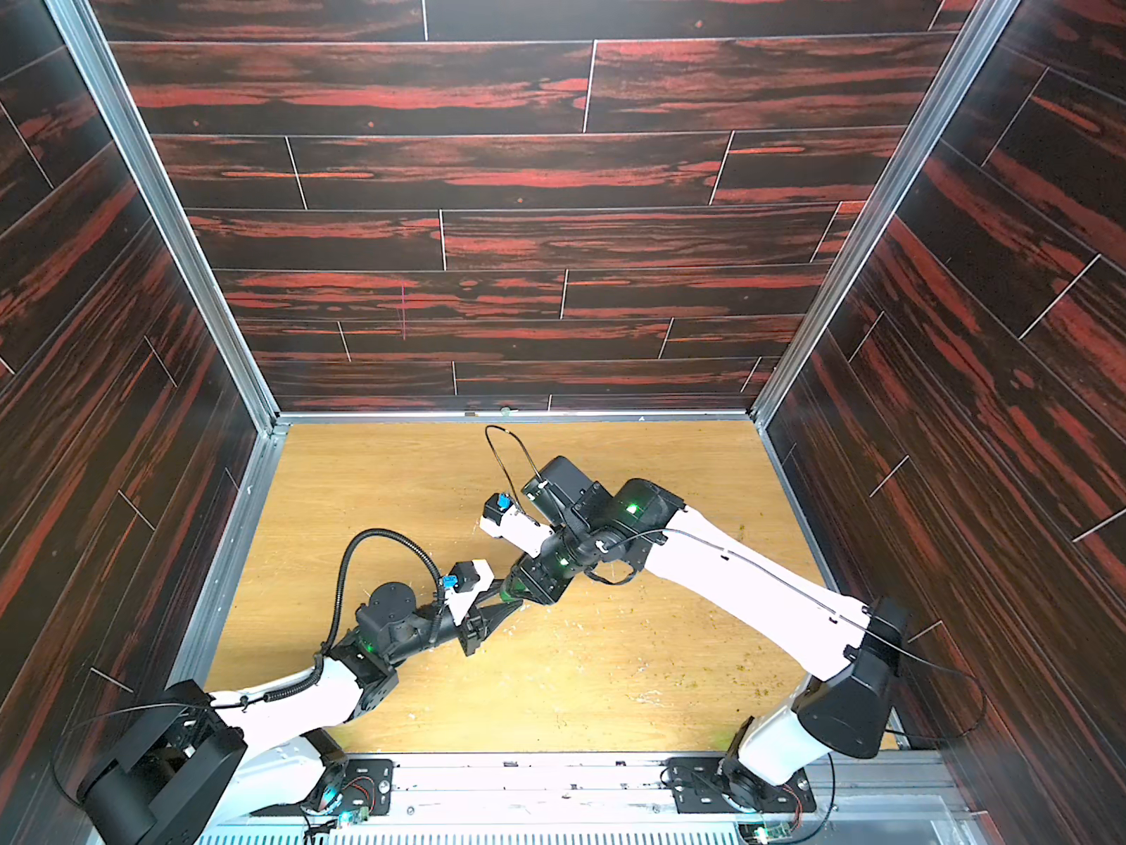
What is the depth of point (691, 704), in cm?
82.8
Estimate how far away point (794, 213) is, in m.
0.879
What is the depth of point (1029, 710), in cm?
64.4
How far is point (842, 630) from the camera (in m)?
0.430
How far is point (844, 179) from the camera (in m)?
0.842
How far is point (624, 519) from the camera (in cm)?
50.5
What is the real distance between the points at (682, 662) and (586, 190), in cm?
79.2
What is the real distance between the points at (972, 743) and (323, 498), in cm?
114.1
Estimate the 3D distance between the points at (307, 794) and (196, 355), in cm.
78.5
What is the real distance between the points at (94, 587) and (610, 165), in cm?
99.4
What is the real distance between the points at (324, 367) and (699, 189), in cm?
80.5
